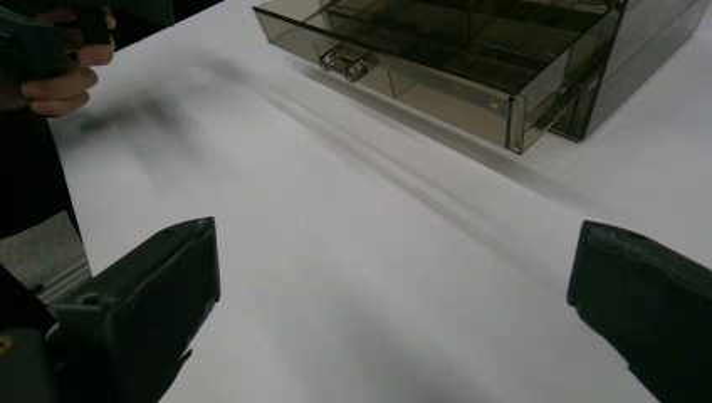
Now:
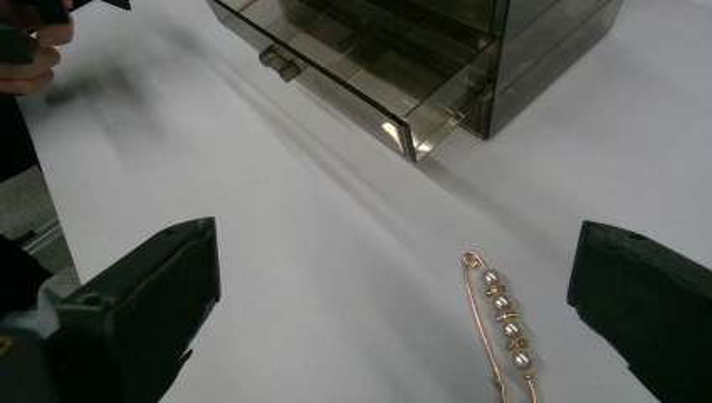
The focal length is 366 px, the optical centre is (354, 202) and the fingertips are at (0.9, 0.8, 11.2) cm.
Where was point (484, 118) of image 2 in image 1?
[579, 115]
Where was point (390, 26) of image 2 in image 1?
[461, 27]
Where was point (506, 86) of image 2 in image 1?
[612, 72]
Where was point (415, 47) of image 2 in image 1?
[492, 48]
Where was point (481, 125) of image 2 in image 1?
[573, 125]
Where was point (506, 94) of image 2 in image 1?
[610, 83]
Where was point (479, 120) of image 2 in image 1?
[571, 120]
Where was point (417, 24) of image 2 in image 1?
[499, 17]
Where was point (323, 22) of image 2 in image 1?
[381, 34]
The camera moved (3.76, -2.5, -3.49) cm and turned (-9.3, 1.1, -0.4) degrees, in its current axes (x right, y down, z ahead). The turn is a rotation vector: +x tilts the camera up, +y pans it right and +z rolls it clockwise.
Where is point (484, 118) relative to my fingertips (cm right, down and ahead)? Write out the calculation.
Match in image 1: (579, 115)
Lens distortion: small
Corrected for the turn = (579, 115) rotated by (9.3, -1.1, 0.4) degrees = (582, 52)
Parallax in x = 582 - 484 = 98 px
Pixels from centre = 582 - 354 = 228 px
Depth = (focal length * move right - pixels from centre * move ahead) / parallax = (366 * 3.76 - 228 * (-3.49)) / 98 = (1376.16 - (-795.72)) / 98 = 2171.88 / 98 = 22.2 cm
Right of the camera = (x - centre x) * depth / focal length = (484 - 354) * 22.2 / 366 = 7.9 cm
Down from the camera = (y - centre y) * depth / focal length = (118 - 202) * 22.2 / 366 = -5.1 cm
Offset = (right, down, depth) - fingertips = (7.9, -5.1, 22.2) - (0.9, 0.8, 11.2) = (7.0, -5.9, 11.0) cm
Between the fingers? no
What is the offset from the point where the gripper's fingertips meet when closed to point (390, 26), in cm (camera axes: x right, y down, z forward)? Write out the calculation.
Match in image 1: (461, 27)
Lens distortion: small
Corrected for the turn = (461, 27) rotated by (9.3, -1.1, 0.4) degrees = (465, -51)
Parallax in y = -51 - 26 = -77 px
Pixels from centre = -51 - 202 = -253 px
Depth = (focal length * move down - pixels from centre * move ahead) / parallax = (366 * (-2.5) - (-253) * (-3.49)) / (-77) = (-915 - 882.97) / (-77) = -1797.97 / (-77) = 23.4 cm
Right of the camera = (x - centre x) * depth / focal length = (390 - 354) * 23.4 / 366 = 2.3 cm
Down from the camera = (y - centre y) * depth / focal length = (26 - 202) * 23.4 / 366 = -11.3 cm
Offset = (right, down, depth) - fingertips = (2.3, -11.3, 23.4) - (0.9, 0.8, 11.2) = (1.4, -12.1, 12.2) cm
Between the fingers? no
